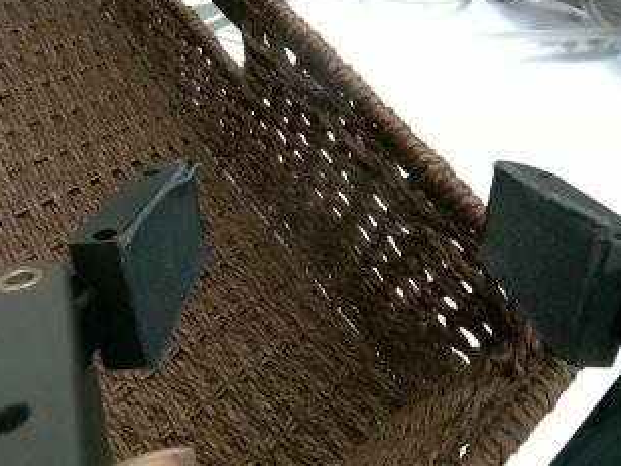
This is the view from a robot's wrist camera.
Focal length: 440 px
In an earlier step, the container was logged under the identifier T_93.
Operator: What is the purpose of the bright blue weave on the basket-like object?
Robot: The weave is brown rather than bright blue, and it forms the surface and sides of the object.
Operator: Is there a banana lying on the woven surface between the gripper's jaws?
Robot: No, there is no banana on the woven surface between the jaws.
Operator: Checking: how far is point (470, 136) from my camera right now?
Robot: 11.8 inches or so.
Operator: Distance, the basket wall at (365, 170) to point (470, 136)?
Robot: Straight line: 7.1 inches.
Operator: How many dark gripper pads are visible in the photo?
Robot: Two dark gripper pads are visible.
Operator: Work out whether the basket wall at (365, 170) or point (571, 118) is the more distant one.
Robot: Farther: point (571, 118)
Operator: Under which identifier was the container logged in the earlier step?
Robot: The container was logged under the identifier T_93.
